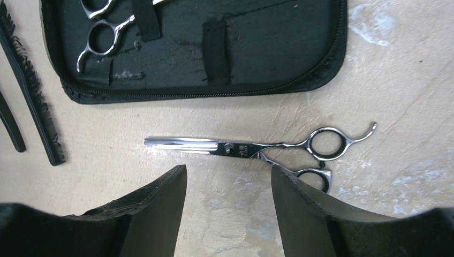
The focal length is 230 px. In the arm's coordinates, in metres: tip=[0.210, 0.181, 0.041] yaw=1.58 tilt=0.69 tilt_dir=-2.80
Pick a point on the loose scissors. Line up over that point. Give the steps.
Loose scissors: at (235, 147)
Where the gripper would land: (238, 160)
Error right in the picture ≈ -0.001 m
Error up in the picture ≈ 0.010 m
Picture right, in the arm's axes = (cos(yaw), sin(yaw)) = (cos(1.58), sin(1.58)) = (-0.009, 1.000)
Picture up, in the arm's axes = (-sin(yaw), cos(yaw)) = (-1.000, -0.009)
Move = error right * picture right + error up * picture up = -0.001 * (-0.009, 1.000) + 0.010 * (-1.000, -0.009) = (-0.010, -0.001) m
Target = tip + move = (0.210, 0.181) + (-0.010, -0.001) = (0.200, 0.180) m
Distance to move = sqrt((-0.010)^2 + (-0.001)^2) = 0.010 m
Lined up before the move (within 0.02 m)? 0.010 < 0.02, so yes
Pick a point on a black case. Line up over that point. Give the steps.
Black case: at (278, 47)
Where the gripper would land: (238, 160)
Error right in the picture ≈ 0.028 m
Error up in the picture ≈ 0.078 m
Picture right, in the arm's axes = (cos(yaw), sin(yaw)) = (cos(1.58), sin(1.58)) = (-0.009, 1.000)
Picture up, in the arm's axes = (-sin(yaw), cos(yaw)) = (-1.000, -0.009)
Move = error right * picture right + error up * picture up = 0.028 * (-0.009, 1.000) + 0.078 * (-1.000, -0.009) = (-0.078, 0.027) m
Target = tip + move = (0.210, 0.181) + (-0.078, 0.027) = (0.132, 0.208) m
Distance to move = sqrt((-0.078)^2 + 0.027^2) = 0.083 m
Lined up before the move (within 0.02 m)? 0.083 >= 0.02, so no
